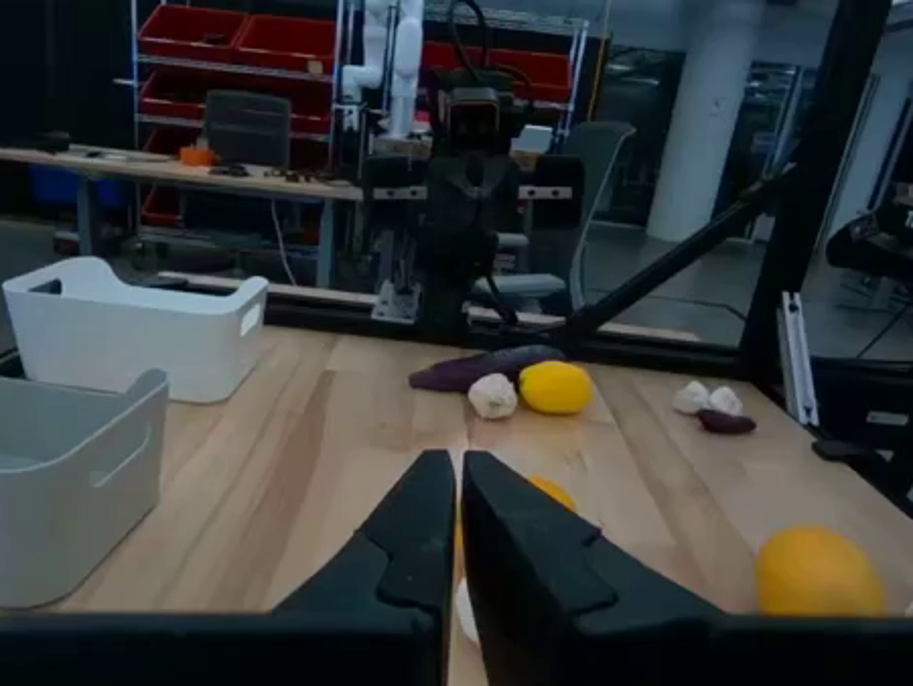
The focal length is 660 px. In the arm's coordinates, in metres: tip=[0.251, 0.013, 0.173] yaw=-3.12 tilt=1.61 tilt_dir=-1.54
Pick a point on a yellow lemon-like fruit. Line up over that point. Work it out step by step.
Yellow lemon-like fruit: pixel (818, 579)
Spot straight below the gripper: below the picture
Error right in the picture ≈ 0.209 m
Error up in the picture ≈ 0.182 m
Picture right, in the arm's axes = (cos(yaw), sin(yaw)) = (cos(-3.12), sin(-3.12)) = (-1.000, -0.022)
Picture up, in the arm's axes = (-sin(yaw), cos(yaw)) = (0.022, -1.000)
Move = error right × picture right + error up × picture up = 0.209 × (-1.000, -0.022) + 0.182 × (0.022, -1.000) = (-0.205, -0.187) m
Goal = tip + move = (0.251, 0.013) + (-0.205, -0.187) = (0.046, -0.174) m
Distance to move = √((-0.205)² + (-0.187)²) = 0.277 m
Lined up already (within 0.02 m)? 0.277 ≥ 0.02, so no
